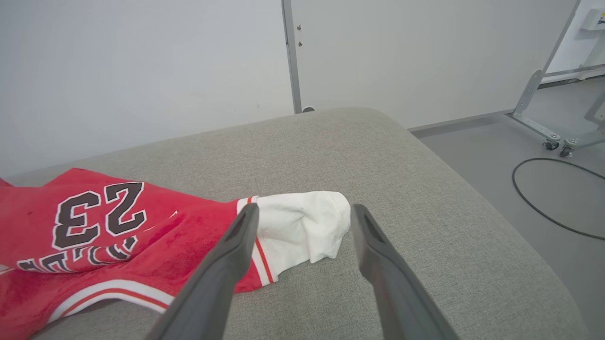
**Has point column 133, row 191 got more than 50 centimetres of space between it and the camera? Yes or no?**
No.

**What is the distance between the camera and point column 177, row 176? (in cm)**
I'd say 33.5 centimetres.

**Compared with point column 287, row 54, is point column 268, row 234 closer to the camera? Yes or no?**
Yes.

**How far is point column 558, row 141 from me, looking through this camera? (in cm)**
Its depth is about 85.1 centimetres.

**Distance from camera: which is greater, point column 126, row 89 or point column 163, row 282?**
I think point column 126, row 89.

